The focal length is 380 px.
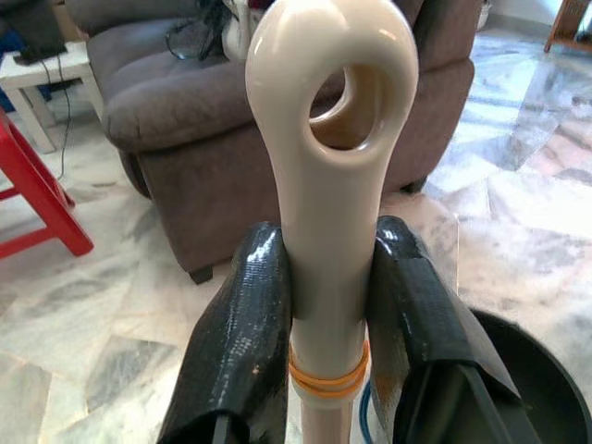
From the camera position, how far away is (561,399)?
0.477 metres

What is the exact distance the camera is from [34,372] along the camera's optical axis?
0.798 m

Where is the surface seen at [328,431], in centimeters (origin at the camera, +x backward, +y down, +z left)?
(-12.6, 7.1, -1.0)

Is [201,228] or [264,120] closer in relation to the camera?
[264,120]

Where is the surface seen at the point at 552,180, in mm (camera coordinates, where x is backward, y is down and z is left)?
(-1202, -135, -819)

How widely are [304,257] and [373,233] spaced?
15 mm

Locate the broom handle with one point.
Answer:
[330,139]

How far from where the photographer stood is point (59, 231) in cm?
98.7

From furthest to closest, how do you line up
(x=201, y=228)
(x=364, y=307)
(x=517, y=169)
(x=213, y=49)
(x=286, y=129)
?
(x=517, y=169) → (x=213, y=49) → (x=201, y=228) → (x=364, y=307) → (x=286, y=129)

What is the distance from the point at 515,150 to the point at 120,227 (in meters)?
1.364

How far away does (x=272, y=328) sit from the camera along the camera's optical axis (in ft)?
0.198

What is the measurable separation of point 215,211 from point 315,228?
0.738 m

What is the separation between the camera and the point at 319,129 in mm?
75

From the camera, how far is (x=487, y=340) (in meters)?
0.061

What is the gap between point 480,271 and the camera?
94.4 centimetres

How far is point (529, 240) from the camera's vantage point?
1010 millimetres

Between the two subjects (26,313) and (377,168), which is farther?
(26,313)
